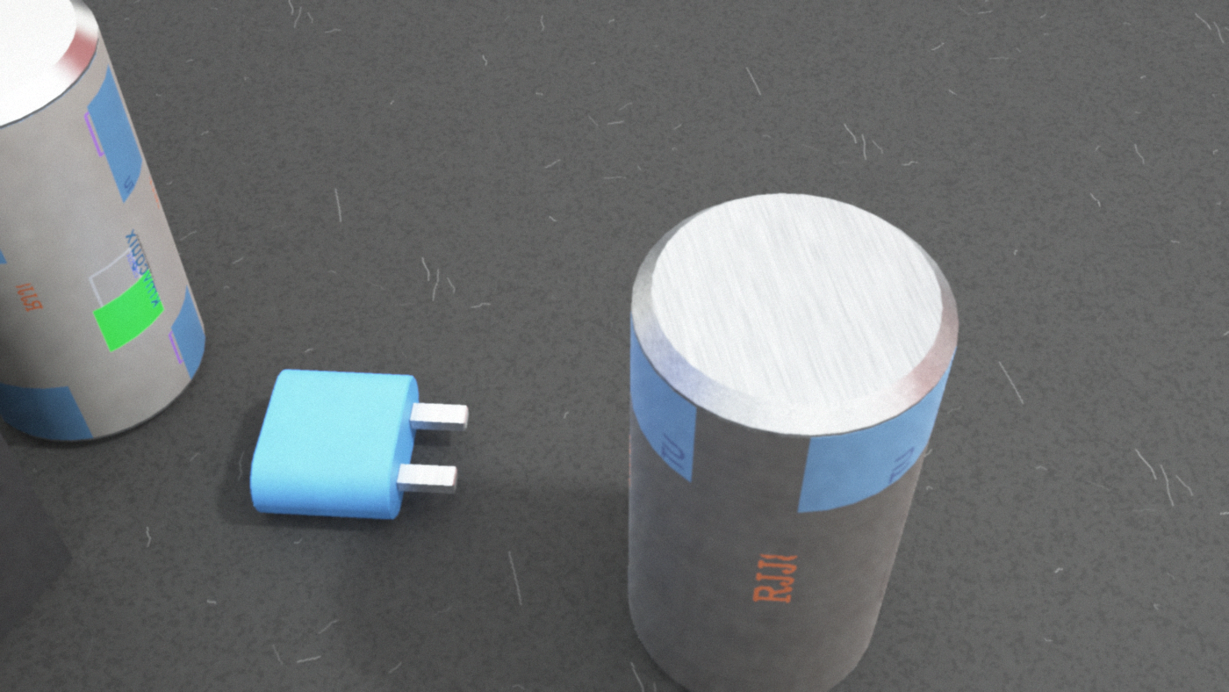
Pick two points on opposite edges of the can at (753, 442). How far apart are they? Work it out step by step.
Physical size ≈ 6.3 cm
Edge pixels: (629, 441), (927, 444)
Size in pixels = √((927 - 629)² + (444 - 441)²) = 298 px
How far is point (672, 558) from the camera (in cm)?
29.8
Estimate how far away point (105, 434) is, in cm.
38.9
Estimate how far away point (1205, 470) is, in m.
0.386
